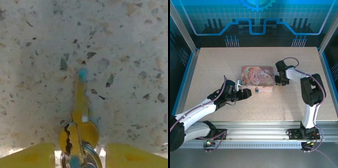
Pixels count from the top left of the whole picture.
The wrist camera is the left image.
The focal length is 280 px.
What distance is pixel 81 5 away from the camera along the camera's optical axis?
3.41 inches

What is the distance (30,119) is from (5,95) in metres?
0.01

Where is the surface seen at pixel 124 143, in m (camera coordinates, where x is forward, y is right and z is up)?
(0.101, 0.014, -0.020)

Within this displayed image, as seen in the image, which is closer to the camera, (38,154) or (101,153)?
(38,154)

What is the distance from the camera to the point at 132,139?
10.2cm

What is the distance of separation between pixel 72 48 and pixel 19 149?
42 millimetres

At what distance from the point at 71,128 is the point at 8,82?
0.085ft

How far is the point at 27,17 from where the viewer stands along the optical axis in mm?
88

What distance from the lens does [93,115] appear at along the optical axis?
3.91 inches

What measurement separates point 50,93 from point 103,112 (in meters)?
0.02

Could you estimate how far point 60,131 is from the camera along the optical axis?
0.10m

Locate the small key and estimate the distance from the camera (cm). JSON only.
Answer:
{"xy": [79, 138], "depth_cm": 9.6}

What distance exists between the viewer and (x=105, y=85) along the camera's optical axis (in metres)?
0.10

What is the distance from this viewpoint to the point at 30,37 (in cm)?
9.1

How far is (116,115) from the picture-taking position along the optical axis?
0.10 m

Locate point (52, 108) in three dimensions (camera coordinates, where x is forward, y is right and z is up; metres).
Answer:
(0.099, -0.011, -0.008)
